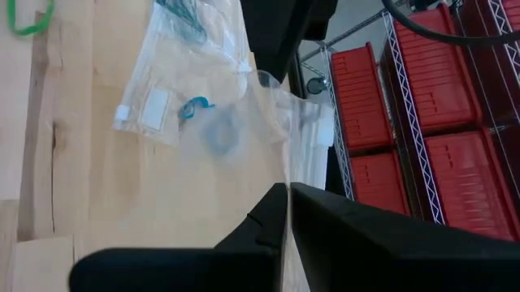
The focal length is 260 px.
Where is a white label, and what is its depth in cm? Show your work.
Pixel: (156, 105)
Edge pixels: (145, 107), (164, 111)
Span in pixels = sqrt((164 - 145)**2 + (111 - 107)**2) = 19 px
True span ~ 2.1 cm
Depth = focal length * true span / span in pixels = 260 * 2.1 / 19 = 28.7 cm
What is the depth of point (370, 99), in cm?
129.1
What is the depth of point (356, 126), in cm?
128.8
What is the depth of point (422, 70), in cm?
109.5
